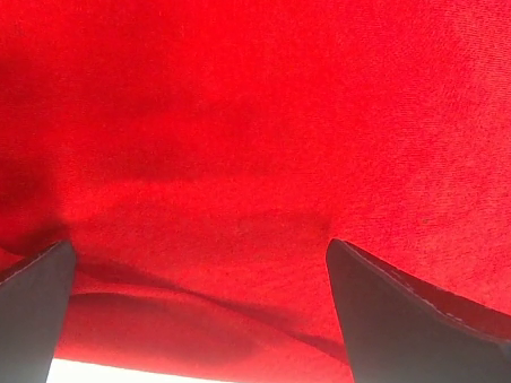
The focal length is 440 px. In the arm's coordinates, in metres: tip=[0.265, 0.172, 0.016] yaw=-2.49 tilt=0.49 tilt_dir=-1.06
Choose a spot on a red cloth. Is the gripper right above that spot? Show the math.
Red cloth: pixel (200, 101)
Where the gripper would land: (194, 239)
Error right in the image ≈ 0.002 m
Error up in the image ≈ 0.049 m
Image right, in the arm's axes = (cos(yaw), sin(yaw)) = (cos(-2.49), sin(-2.49)) = (-0.795, -0.606)
Image up, in the arm's axes = (-sin(yaw), cos(yaw)) = (0.606, -0.795)
Move = error right · image right + error up · image up = 0.002 · (-0.795, -0.606) + 0.049 · (0.606, -0.795) = (0.028, -0.040) m
Target = tip + move = (0.265, 0.172) + (0.028, -0.040) = (0.293, 0.132) m
Length of the move = √(0.028² + (-0.040)²) = 0.049 m
Lined up (within 0.02 m)? 0.049 ≥ 0.02, so no
